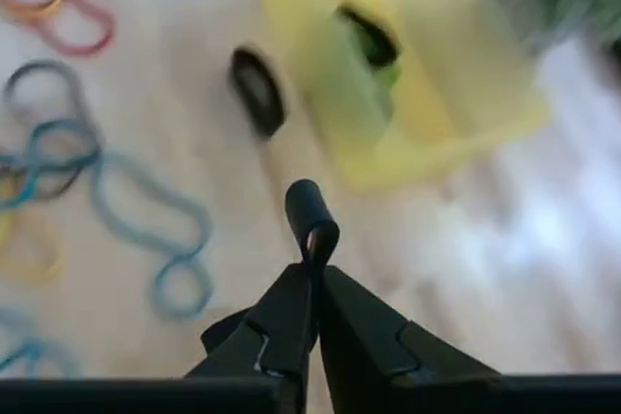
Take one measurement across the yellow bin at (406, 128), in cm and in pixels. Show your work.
True size ≈ 13.6 cm
Edge pixels: (303, 96), (489, 8)
Apparent size = √((489 − 303)² + (96 − 8)²) = 206 px
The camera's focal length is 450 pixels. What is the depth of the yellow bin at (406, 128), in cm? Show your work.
Depth = focal length × true size ÷ apparent size = 450 × 13.6 ÷ 206 = 29.7 cm
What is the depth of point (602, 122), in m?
0.399
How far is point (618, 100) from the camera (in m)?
0.422
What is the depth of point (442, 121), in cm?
32.8
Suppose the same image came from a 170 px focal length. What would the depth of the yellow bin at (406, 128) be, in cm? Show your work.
Depth = focal length × true size ÷ apparent size = 170 × 13.6 ÷ 206 = 11.2 cm
